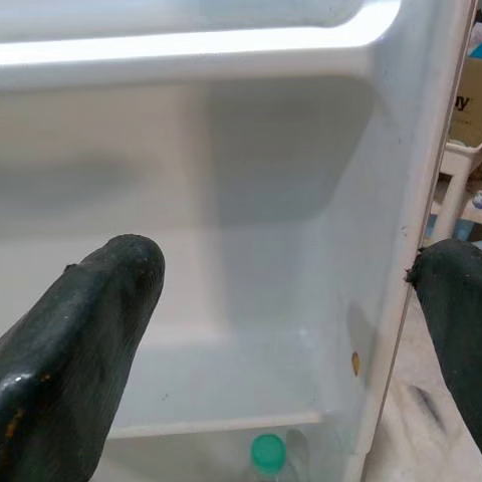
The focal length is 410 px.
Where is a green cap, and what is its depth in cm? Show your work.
Pixel: (268, 447)
Edges: (251, 454), (285, 454)
Span in the image = 285 - 251 = 34 px
Actual span ≈ 3.1 cm
Distance from the camera = focal length * actual span / span in the image = 410 * 3.1 / 34 = 37.4 cm
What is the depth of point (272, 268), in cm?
25.6
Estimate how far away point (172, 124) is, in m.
0.200
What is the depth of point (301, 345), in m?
0.282
